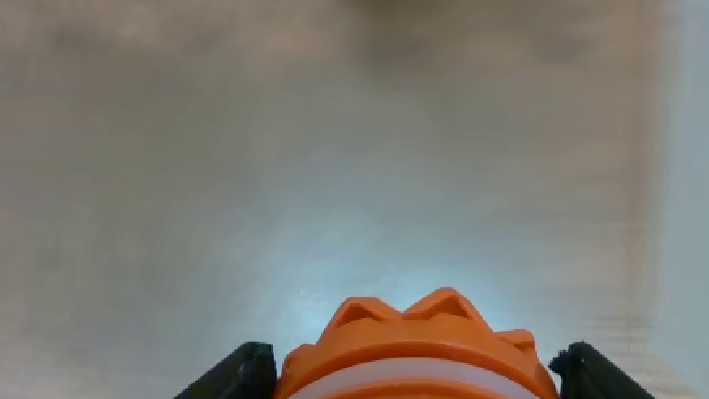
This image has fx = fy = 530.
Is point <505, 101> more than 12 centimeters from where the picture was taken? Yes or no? Yes.
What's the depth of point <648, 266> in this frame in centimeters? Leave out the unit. 24.7
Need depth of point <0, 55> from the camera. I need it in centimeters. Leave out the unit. 24.9
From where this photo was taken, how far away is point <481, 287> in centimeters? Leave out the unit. 25.4
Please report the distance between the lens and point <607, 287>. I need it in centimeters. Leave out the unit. 25.0
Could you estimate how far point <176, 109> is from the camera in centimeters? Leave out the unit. 24.8
